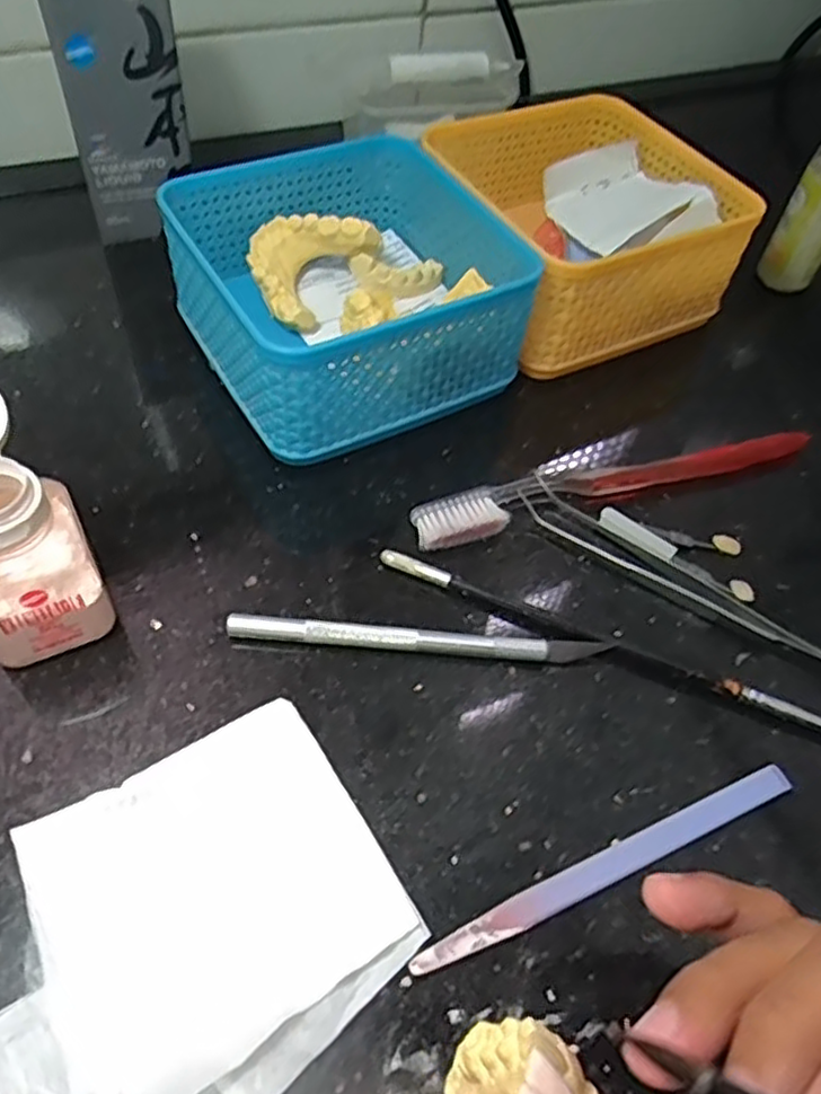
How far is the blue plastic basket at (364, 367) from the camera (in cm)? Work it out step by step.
Edge pixels: (189, 332), (539, 255)
True size parallel to the image plane ≈ 16.4 cm
Size in pixels = √((539 − 189)² + (332 − 255)²) = 358 px
Focal length ≈ 770 px
Depth = focal length × true size / size in pixels = 770 × 16.4 / 358 = 35.3 cm
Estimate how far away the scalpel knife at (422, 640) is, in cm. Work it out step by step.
Edge pixels: (226, 625), (597, 655)
True size parallel to the image plane ≈ 13.5 cm
Size in pixels = √((597 − 226)² + (655 − 625)²) = 372 px
Depth = focal length × true size / size in pixels = 770 × 13.5 / 372 = 27.9 cm
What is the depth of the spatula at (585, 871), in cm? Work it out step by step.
Edge pixels: (409, 973), (783, 773)
True size parallel to the image plane ≈ 13.3 cm
Size in pixels = √((783 − 409)² + (973 − 773)²) = 424 px
Depth = focal length × true size / size in pixels = 770 × 13.3 / 424 = 24.2 cm
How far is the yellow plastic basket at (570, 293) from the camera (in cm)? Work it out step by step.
Edge pixels: (561, 99), (668, 340)
True size parallel to the image plane ≈ 13.7 cm
Size in pixels = √((668 − 561)² + (340 − 99)²) = 264 px
Depth = focal length × true size / size in pixels = 770 × 13.7 / 264 = 40.0 cm
